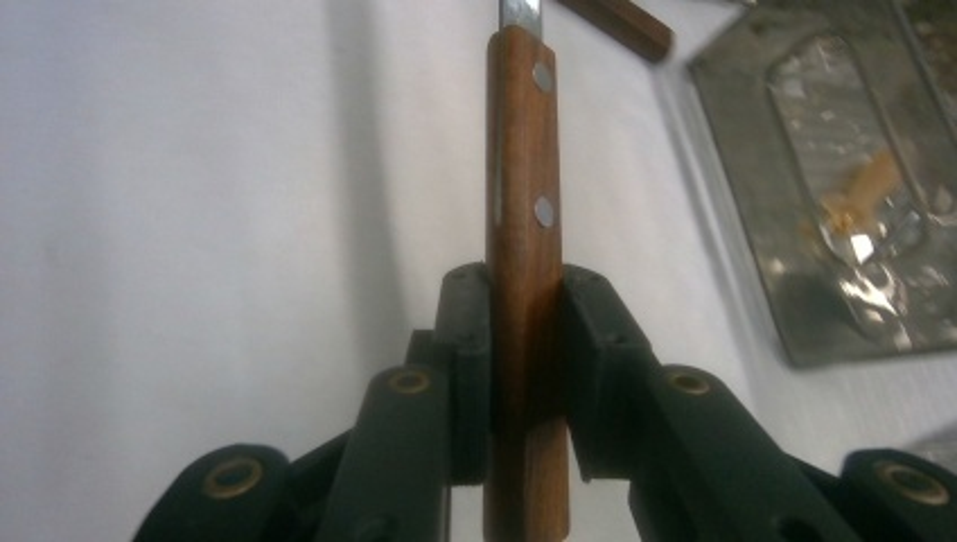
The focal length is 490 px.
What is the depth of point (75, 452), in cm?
9.9
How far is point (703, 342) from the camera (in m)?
0.182
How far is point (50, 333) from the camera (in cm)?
10.3
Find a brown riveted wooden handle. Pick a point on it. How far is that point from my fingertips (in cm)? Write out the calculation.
Where the fingertips would meet: pixel (516, 300), depth ~ 11.2 cm
Brown riveted wooden handle: pixel (527, 488), depth ~ 7.9 cm
Ahead = object depth - fingertip depth = 7.9 - 11.2 = -3.3 cm
Right of the fingertips ~ -0.1 cm
Down from the fingertips ~ 2.9 cm
Total distance = sqrt(ahead**2 + right**2 + down**2) = sqrt((-3.3)**2 + (-0.1)**2 + 2.9**2) = 4.4 cm
